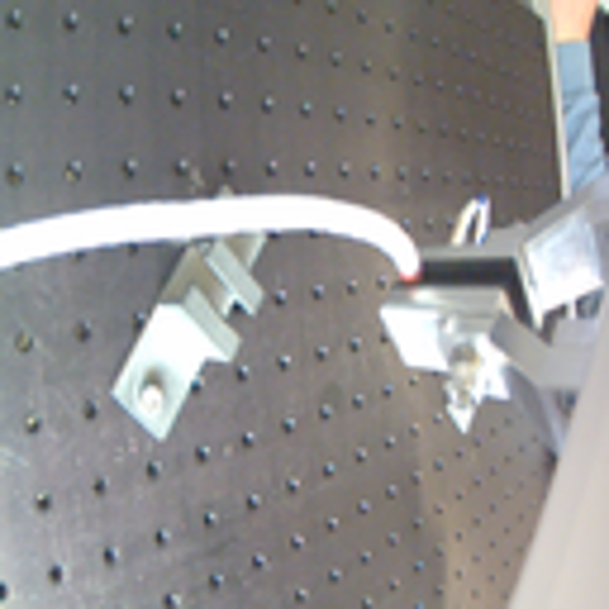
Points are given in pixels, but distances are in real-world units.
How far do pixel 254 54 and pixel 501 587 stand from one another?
378 mm

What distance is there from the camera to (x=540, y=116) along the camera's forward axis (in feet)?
1.432

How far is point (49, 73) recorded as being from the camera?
0.607 ft

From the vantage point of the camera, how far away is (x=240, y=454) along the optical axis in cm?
24.2

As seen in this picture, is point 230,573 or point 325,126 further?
point 325,126

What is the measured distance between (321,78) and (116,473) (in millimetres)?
188

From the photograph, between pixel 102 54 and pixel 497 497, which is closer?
pixel 102 54

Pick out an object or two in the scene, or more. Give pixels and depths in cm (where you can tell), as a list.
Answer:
- cable (216, 221)
- grey clip (192, 321): 19.7 cm

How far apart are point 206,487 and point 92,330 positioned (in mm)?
77

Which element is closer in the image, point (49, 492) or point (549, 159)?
point (49, 492)

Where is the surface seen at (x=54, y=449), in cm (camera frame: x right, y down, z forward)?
(-10.1, 4.3, 18.8)

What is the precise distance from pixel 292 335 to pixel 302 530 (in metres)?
0.080

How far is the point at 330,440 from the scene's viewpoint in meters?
0.276

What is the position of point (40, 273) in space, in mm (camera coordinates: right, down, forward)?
(-104, -11, 185)

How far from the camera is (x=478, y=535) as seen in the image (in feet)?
1.219

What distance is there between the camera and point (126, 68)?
20.5cm

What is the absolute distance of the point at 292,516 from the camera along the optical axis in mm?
261

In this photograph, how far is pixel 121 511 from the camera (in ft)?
0.673
